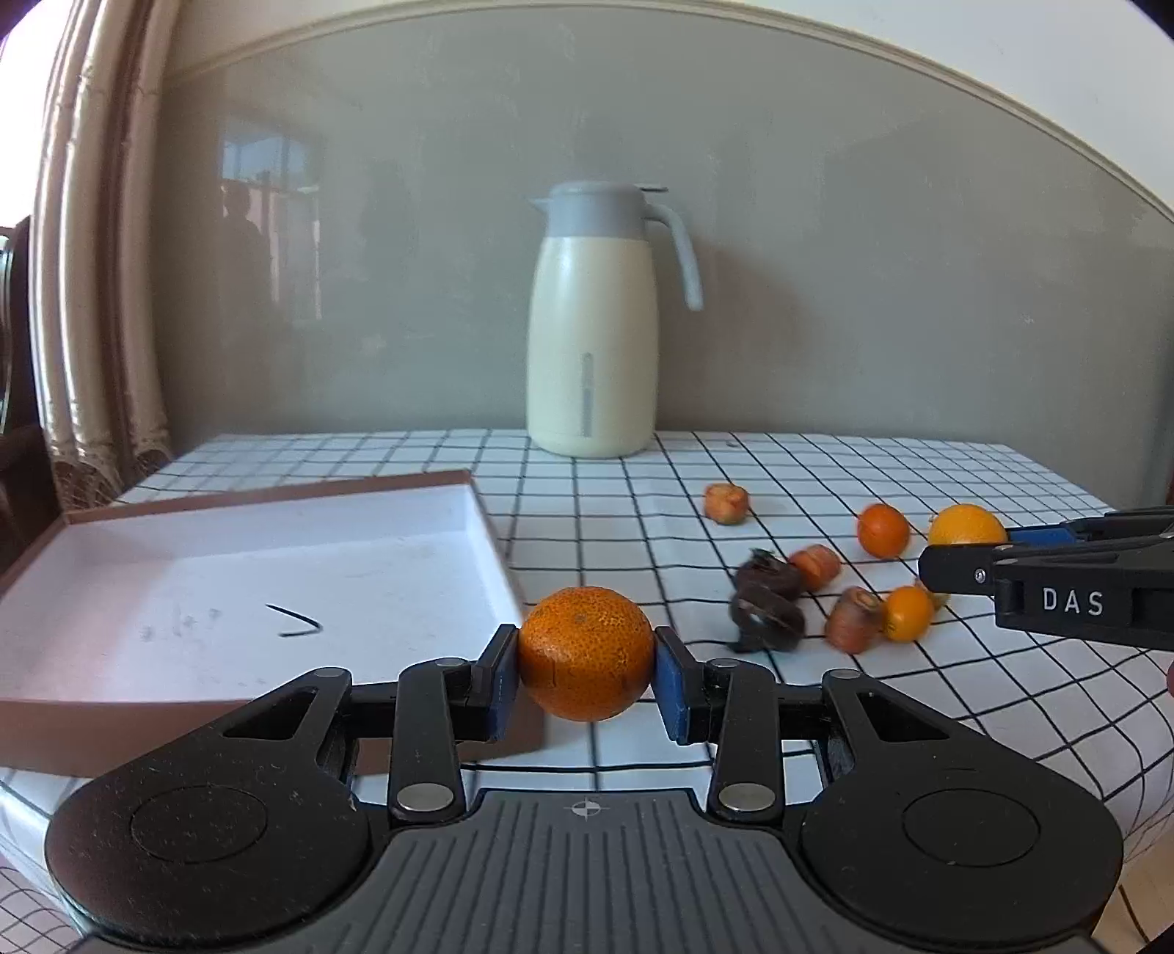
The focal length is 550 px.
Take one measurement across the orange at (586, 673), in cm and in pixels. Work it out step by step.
Physical span ~ 3.6 cm
Opposite edges: (586, 587), (586, 721)
Apparent span = 721 - 587 = 134 px
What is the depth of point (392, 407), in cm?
64.3
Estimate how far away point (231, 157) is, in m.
0.498
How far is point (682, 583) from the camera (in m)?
0.337
